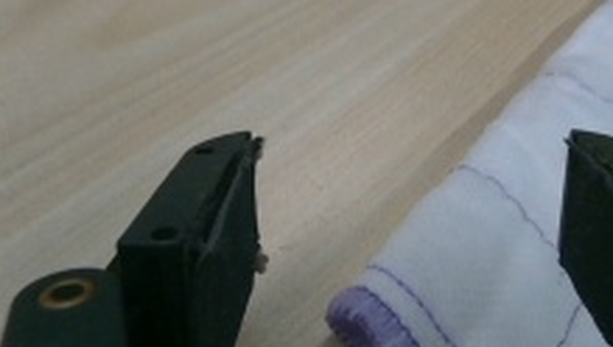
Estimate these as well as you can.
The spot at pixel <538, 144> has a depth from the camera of 14 centimetres.
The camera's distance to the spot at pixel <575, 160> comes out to 9 centimetres.
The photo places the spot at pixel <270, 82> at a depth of 15 centimetres.
